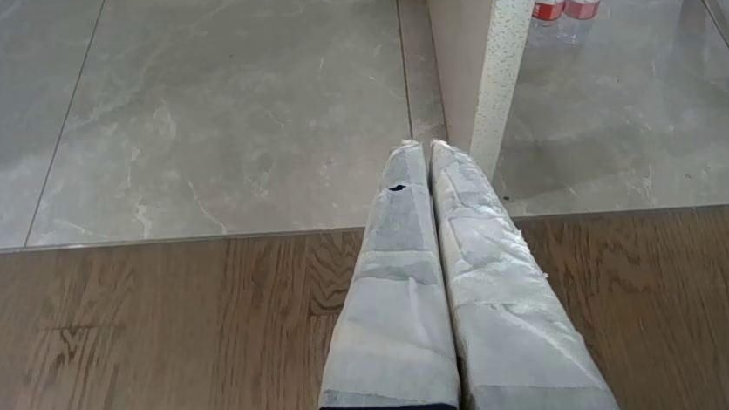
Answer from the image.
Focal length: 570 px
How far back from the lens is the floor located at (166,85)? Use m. About 1.049 meters.
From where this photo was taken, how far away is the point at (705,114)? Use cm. About 96.3 centimeters.
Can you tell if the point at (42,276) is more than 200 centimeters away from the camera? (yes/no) No.
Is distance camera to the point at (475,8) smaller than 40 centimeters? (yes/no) No.
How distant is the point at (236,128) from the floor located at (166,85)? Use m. About 0.179 meters.
